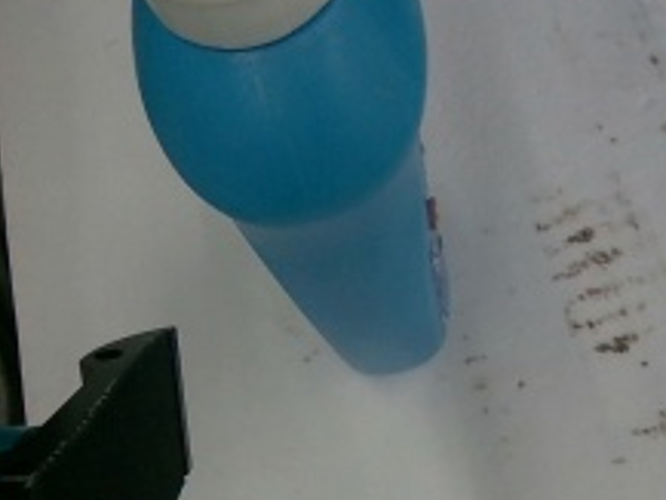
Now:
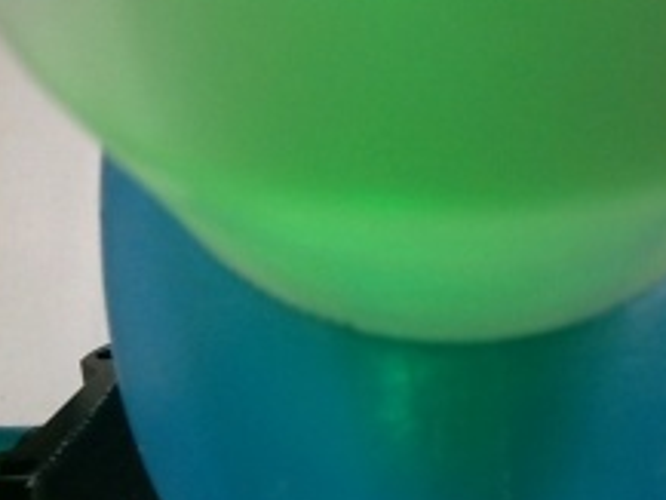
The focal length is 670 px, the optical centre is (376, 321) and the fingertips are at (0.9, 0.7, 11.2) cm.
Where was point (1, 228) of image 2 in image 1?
[22, 199]
